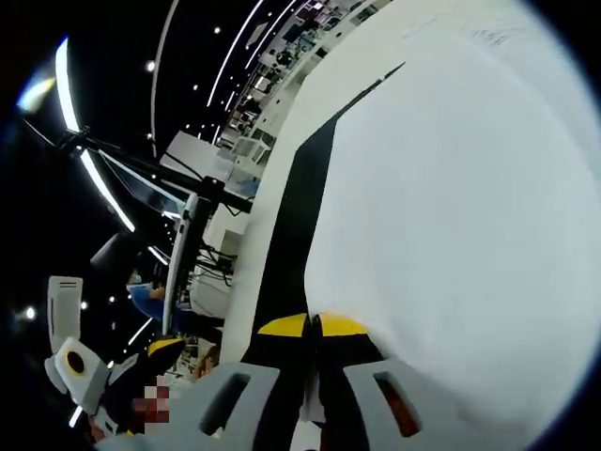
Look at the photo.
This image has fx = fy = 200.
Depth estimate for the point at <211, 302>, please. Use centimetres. 136.8 cm
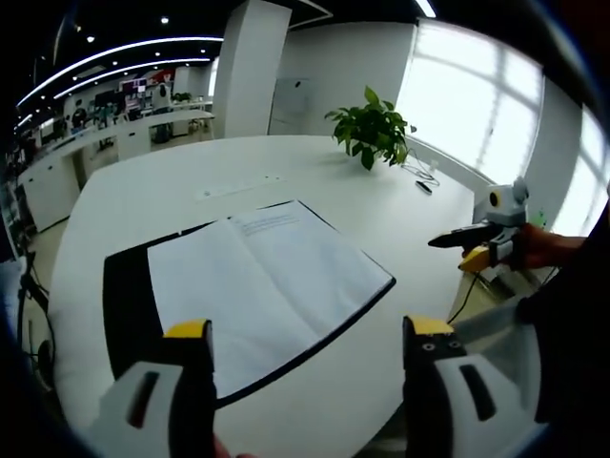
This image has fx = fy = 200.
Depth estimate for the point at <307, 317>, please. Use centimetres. 26.2 cm
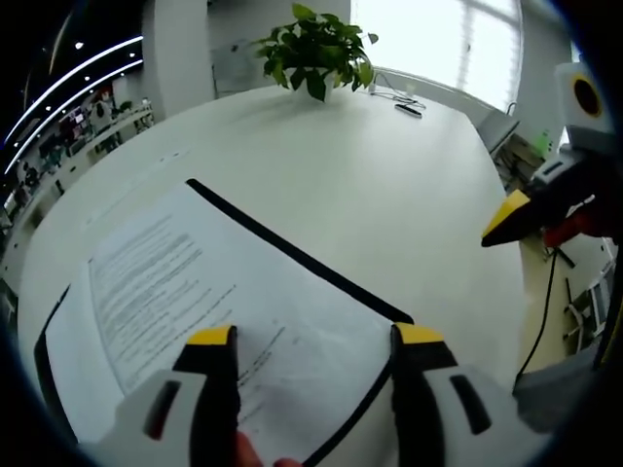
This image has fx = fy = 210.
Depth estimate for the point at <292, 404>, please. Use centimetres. 8.5 cm
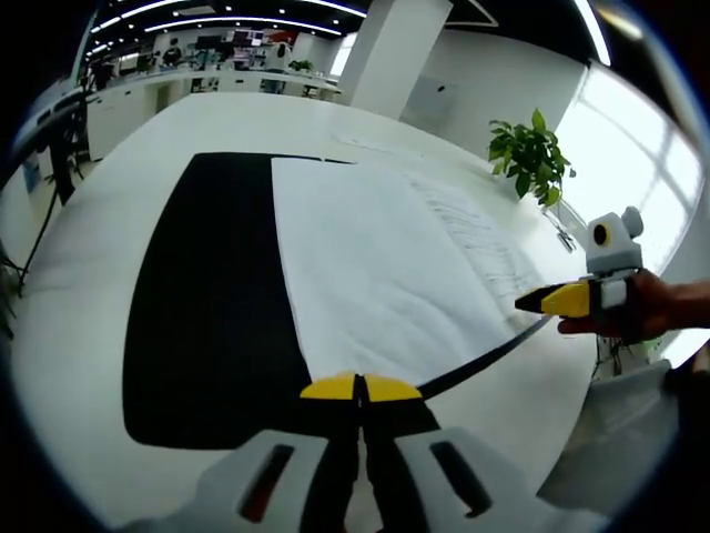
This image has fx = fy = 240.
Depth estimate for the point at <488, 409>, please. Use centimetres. 13.3 cm
